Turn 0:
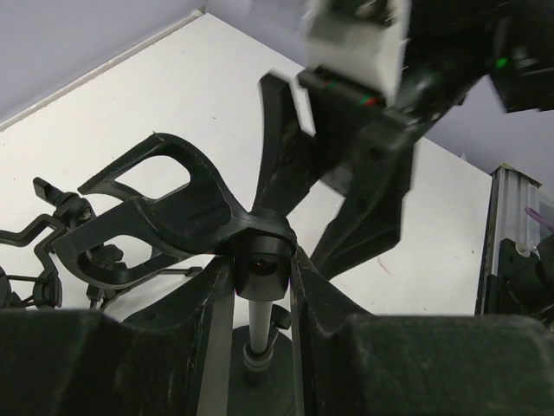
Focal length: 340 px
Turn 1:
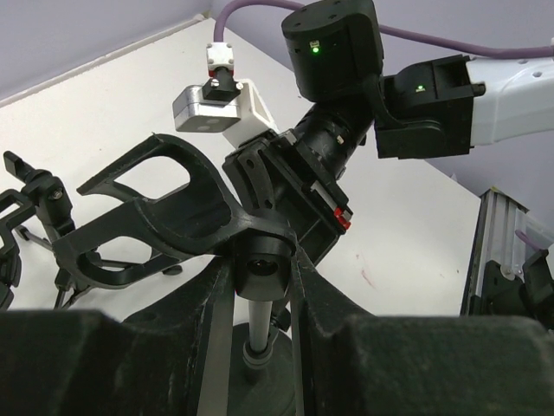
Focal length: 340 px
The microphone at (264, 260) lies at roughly 12.1 cm from the camera.
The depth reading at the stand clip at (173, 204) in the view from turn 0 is 11.4 cm.
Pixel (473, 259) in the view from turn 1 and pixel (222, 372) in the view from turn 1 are 62.0 cm apart.
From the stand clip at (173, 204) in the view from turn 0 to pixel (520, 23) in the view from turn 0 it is 21.6 cm.
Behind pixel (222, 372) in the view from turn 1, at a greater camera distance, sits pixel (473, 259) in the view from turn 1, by 50.0 cm.
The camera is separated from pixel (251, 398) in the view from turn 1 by 34.2 cm.
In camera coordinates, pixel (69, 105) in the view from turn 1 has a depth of 49.4 cm.
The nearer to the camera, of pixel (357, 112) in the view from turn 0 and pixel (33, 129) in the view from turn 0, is pixel (357, 112) in the view from turn 0.
